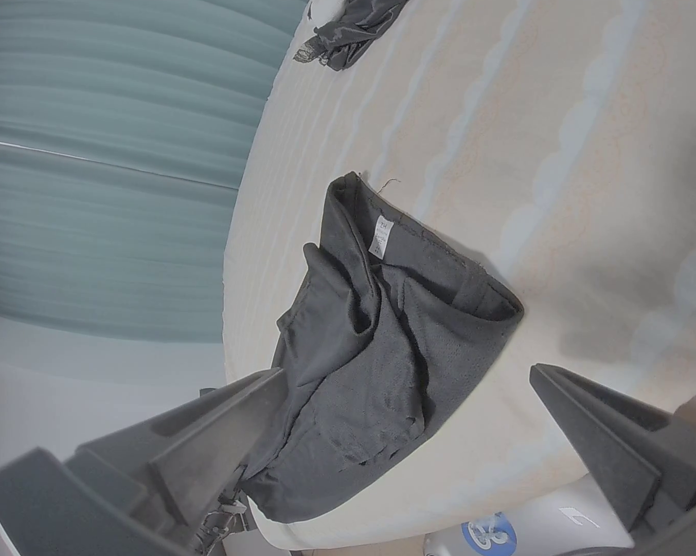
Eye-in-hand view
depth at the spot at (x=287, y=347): 33 centimeters
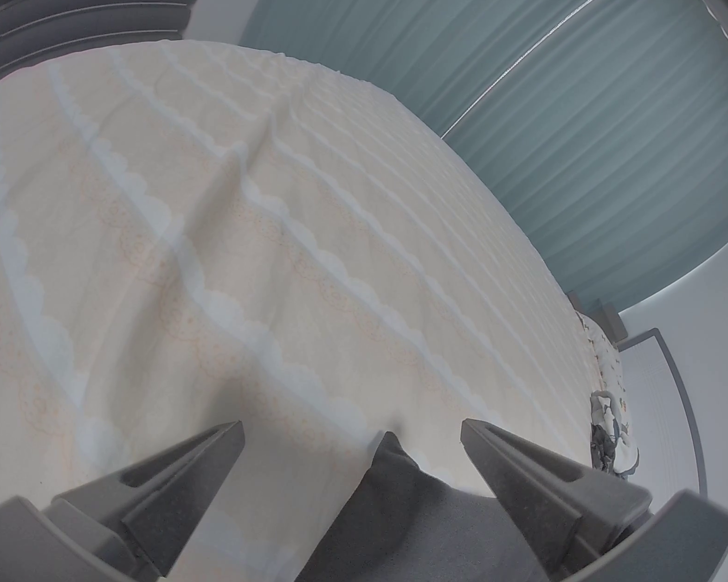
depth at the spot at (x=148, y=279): 8 centimeters
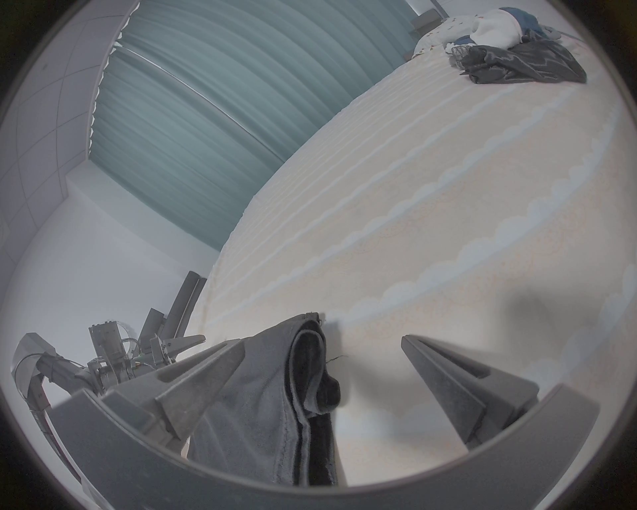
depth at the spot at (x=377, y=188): 19 centimeters
